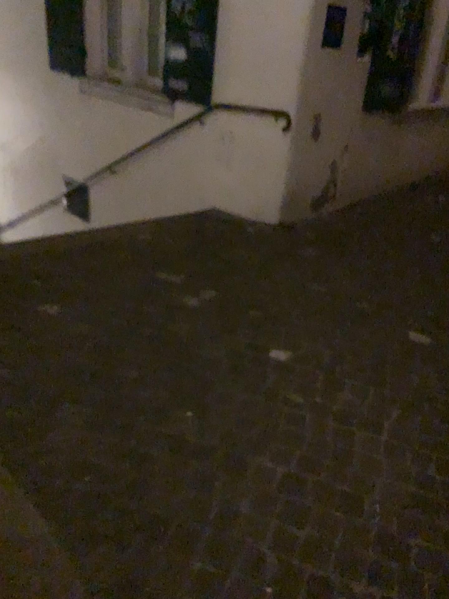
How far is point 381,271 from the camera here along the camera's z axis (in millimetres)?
3418

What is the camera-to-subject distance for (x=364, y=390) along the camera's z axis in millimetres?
2174

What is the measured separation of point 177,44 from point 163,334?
293cm

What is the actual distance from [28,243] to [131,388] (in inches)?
74.3

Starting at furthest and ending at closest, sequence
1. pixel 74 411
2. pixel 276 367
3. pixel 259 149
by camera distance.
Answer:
pixel 259 149, pixel 276 367, pixel 74 411

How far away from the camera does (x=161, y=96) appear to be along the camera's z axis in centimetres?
463

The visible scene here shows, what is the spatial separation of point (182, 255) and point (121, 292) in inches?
27.5

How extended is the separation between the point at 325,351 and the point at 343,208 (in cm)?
262

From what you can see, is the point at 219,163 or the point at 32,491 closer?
the point at 32,491

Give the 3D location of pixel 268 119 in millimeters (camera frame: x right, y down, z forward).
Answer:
(349, -1336, 3867)

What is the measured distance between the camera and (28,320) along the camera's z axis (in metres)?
2.49

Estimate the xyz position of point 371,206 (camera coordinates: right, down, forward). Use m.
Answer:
(1.44, -0.84, 4.88)

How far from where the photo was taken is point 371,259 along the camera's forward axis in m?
3.60

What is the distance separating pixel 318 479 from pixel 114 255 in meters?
2.14

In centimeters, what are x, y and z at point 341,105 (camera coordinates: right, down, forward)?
(99, -158, 424)

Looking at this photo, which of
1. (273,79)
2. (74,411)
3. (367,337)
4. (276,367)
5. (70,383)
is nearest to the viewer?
(74,411)

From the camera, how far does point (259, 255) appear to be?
3.49 metres

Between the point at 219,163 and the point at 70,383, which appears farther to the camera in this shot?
the point at 219,163

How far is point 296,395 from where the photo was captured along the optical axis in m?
2.10

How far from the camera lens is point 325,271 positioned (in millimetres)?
3322

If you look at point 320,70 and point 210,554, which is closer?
point 210,554

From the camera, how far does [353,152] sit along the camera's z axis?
4656mm

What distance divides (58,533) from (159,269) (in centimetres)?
192
